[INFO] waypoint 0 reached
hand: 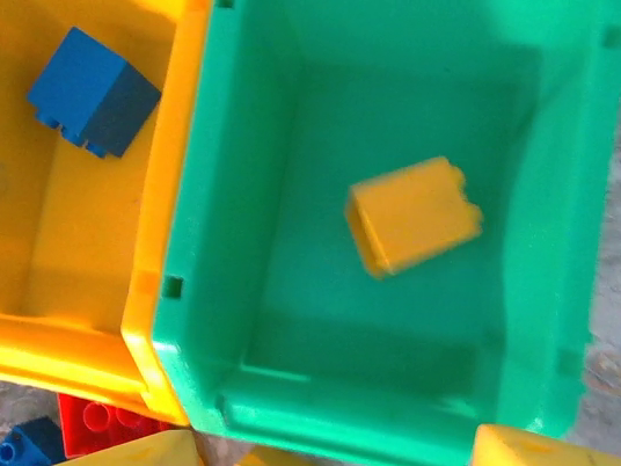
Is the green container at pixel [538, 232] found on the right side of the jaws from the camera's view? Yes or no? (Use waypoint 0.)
yes

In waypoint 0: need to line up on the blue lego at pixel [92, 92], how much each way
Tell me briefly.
Adjust 4.0 inches to the left and 2.5 inches up.

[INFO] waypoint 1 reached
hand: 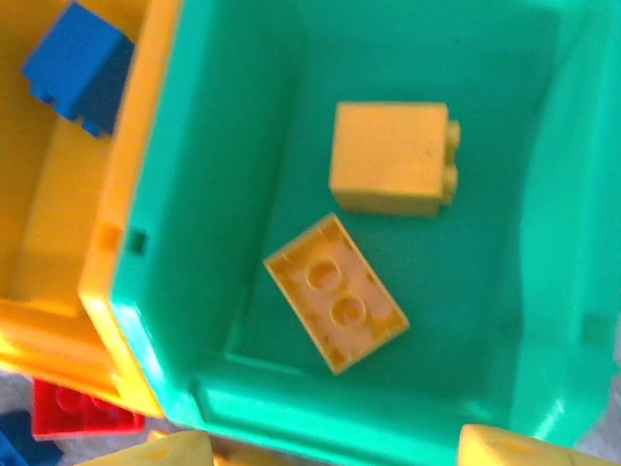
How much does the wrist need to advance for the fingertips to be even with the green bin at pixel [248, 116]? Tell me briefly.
Still 3.7 inches.

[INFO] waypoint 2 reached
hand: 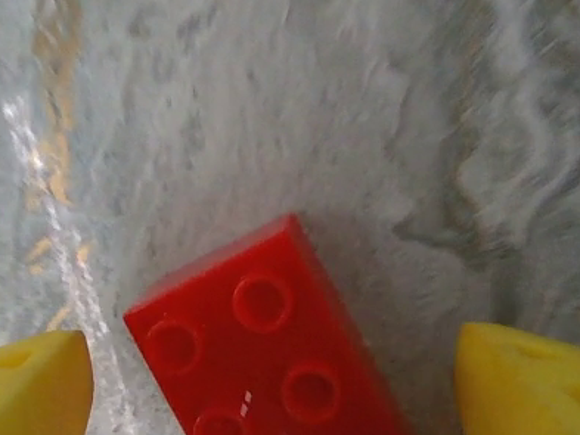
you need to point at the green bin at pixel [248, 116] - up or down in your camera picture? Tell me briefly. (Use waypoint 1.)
Go up.

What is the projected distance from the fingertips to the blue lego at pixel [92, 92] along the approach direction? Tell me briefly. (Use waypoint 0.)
Something like 5.5 inches.

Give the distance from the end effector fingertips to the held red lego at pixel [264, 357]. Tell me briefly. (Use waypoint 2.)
My estimate: 0.2 inches.

